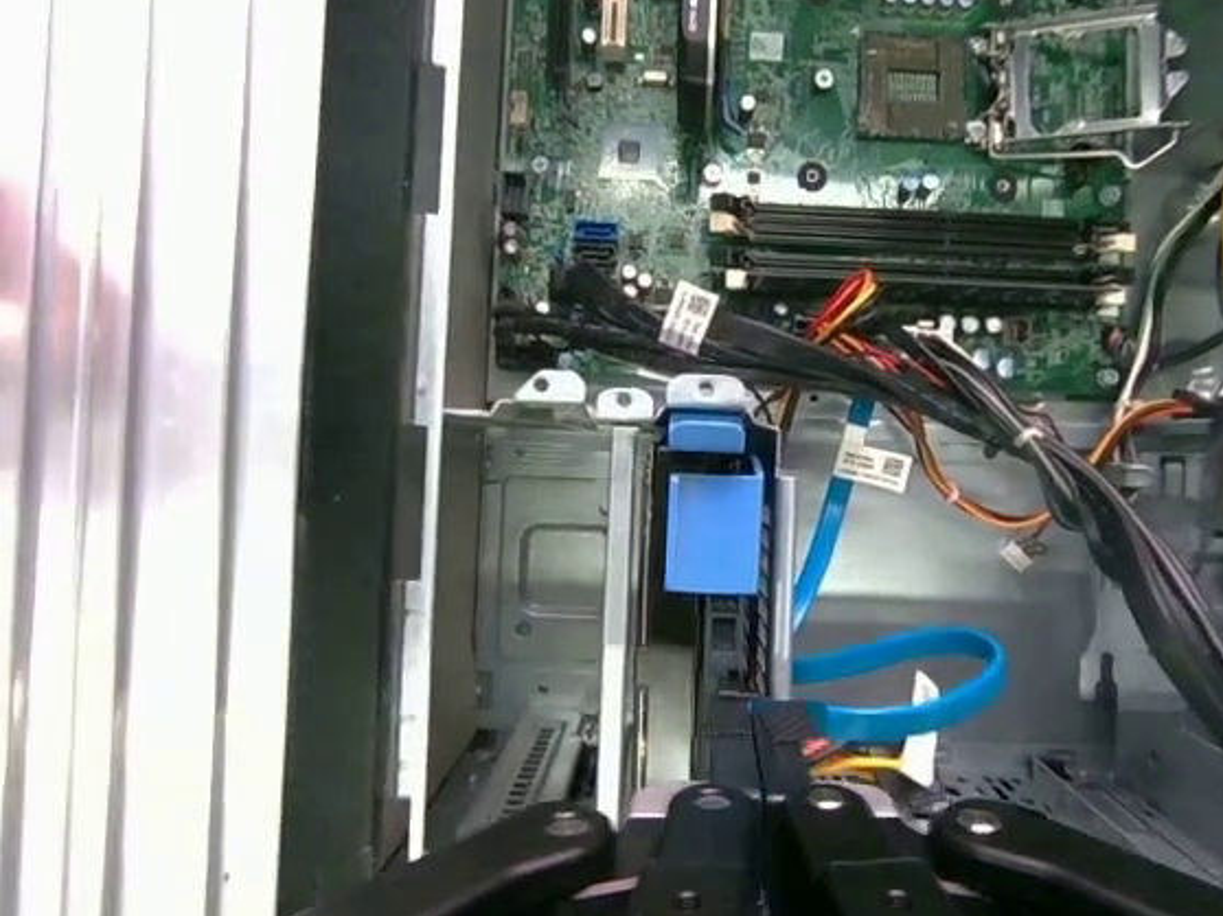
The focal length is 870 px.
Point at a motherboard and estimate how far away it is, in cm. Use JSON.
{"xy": [785, 82], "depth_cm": 33.9}
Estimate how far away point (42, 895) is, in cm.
33.7
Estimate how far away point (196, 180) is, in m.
0.35
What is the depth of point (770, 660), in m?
0.20
